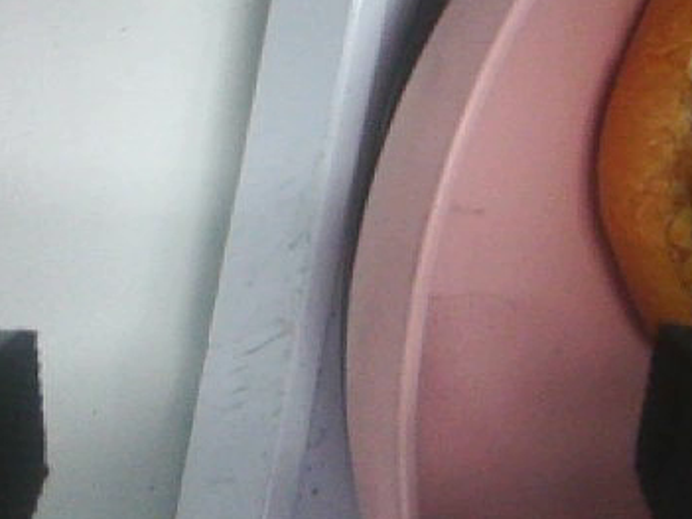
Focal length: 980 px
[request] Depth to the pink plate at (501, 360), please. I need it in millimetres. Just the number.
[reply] 201
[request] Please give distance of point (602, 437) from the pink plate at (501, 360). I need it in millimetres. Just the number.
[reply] 41
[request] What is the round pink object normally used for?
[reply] Holding or serving food
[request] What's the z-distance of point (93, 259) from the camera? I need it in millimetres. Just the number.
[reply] 204
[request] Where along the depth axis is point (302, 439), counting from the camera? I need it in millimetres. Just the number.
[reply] 182
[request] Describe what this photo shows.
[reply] A close-up view shows part of a round pink plate on the right, with a rounded orange-brown item on it that is cut off by the edge of the photo. To the left of the plate are a light grey raised edge with dark marks and a plain whitish surface. Dark gripper fingers poke in at the lower left and lower right.
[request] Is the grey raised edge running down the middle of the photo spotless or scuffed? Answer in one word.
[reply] Scuffed
